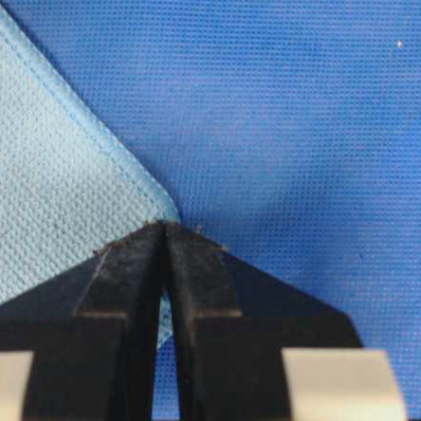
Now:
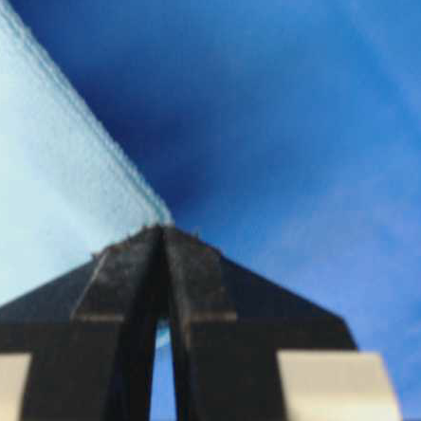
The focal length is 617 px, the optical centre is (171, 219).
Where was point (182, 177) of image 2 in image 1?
out of view
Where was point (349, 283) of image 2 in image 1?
out of view
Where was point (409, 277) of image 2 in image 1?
out of view
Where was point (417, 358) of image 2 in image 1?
out of view
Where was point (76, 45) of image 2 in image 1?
out of view
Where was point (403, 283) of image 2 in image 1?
out of view
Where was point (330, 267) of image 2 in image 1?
out of view
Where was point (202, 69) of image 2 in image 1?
out of view
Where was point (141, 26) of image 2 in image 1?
out of view
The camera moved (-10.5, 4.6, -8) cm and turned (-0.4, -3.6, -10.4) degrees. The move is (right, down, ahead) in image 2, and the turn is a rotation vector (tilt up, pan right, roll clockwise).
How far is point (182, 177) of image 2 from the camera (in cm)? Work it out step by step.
Match in image 1: out of view, so can't triangulate
Depth ≈ 25.9 cm
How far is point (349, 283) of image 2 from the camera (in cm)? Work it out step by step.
Match in image 1: out of view, so can't triangulate
Depth ≈ 25.4 cm
